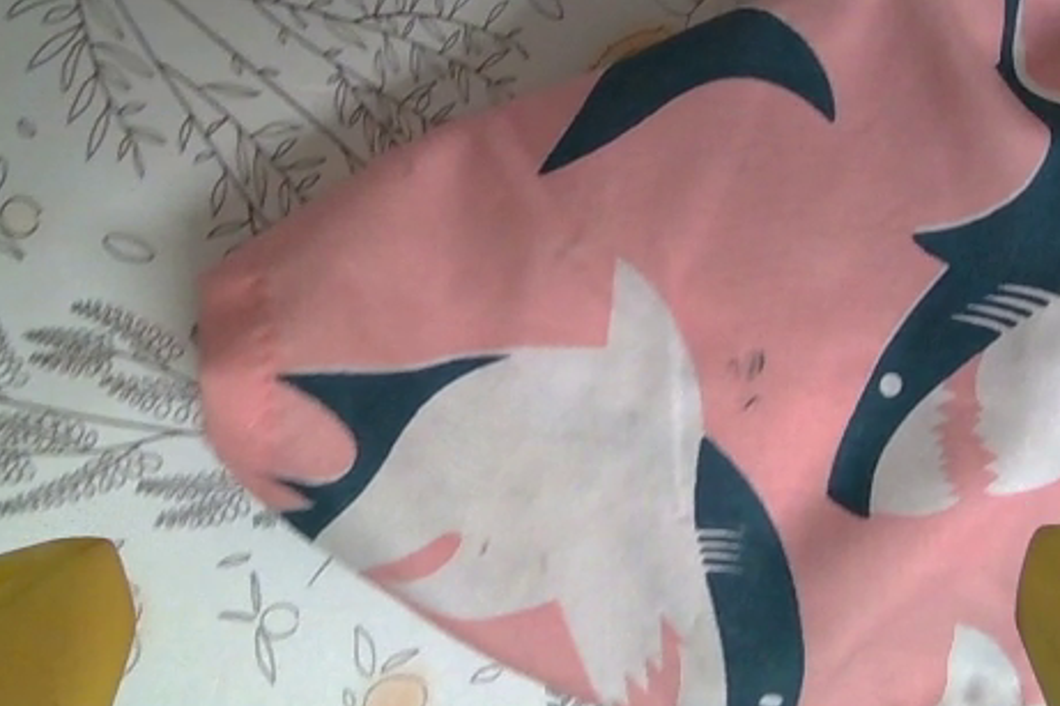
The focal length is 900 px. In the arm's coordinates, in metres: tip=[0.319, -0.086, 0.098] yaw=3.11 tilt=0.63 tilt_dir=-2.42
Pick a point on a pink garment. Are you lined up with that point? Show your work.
Pink garment: at (697, 375)
Where the gripper would land if lowered vertically: (393, 442)
Gap right in the picture ≈ 0.051 m
Gap up in the picture ≈ 0.009 m
Picture right, in the arm's axes = (cos(yaw), sin(yaw)) = (cos(3.11), sin(3.11)) = (-1.000, 0.032)
Picture up, in the arm's axes = (-sin(yaw), cos(yaw)) = (-0.032, -1.000)
Move = gap right · picture right + gap up · picture up = 0.051 · (-1.000, 0.032) + 0.009 · (-0.032, -1.000) = (-0.051, -0.007) m
New position = tip + move = (0.319, -0.086) + (-0.051, -0.007) = (0.268, -0.093) m
Distance to move = √((-0.051)² + (-0.007)²) = 0.051 m
Lined up (within 0.02 m)? 0.051 ≥ 0.02, so no
